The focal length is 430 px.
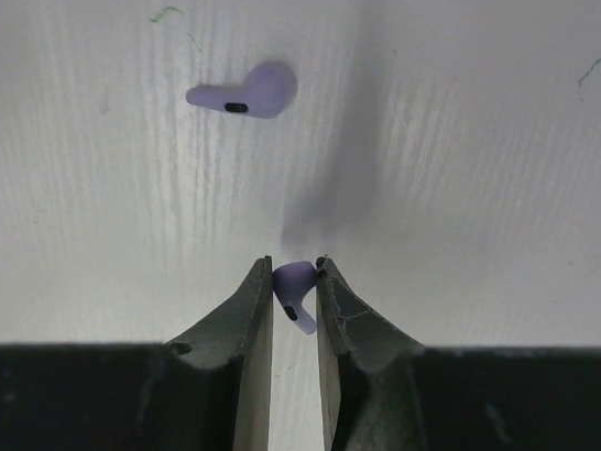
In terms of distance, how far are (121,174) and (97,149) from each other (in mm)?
12

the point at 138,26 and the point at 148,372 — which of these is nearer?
the point at 148,372

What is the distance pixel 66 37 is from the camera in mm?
138

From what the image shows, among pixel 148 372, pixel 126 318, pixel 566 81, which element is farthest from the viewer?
pixel 126 318

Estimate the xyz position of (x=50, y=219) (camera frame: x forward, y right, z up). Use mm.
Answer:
(168, -99, 2)

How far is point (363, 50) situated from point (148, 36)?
0.069 m

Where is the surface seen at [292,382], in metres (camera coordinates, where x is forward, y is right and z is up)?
(0.196, -0.004, -0.071)

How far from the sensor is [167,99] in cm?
14.4

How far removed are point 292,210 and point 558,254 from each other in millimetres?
100

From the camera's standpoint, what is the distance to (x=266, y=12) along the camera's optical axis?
13.0 centimetres

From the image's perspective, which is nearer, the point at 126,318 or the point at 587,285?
the point at 587,285

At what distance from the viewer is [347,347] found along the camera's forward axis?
0.246 ft

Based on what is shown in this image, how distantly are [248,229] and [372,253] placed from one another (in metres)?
0.048

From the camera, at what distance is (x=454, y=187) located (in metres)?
0.150

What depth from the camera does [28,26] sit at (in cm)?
13.7

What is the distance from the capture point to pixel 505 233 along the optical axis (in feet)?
0.513

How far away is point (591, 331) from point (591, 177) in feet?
0.222

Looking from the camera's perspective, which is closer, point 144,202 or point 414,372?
point 414,372

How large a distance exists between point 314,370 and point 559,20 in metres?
0.159

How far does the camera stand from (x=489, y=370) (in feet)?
0.109

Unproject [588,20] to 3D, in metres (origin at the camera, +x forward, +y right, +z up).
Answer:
(0.124, 0.085, 0.061)

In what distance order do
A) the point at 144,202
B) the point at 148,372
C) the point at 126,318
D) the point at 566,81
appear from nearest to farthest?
the point at 148,372, the point at 566,81, the point at 144,202, the point at 126,318

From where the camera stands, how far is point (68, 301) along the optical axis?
0.185 metres
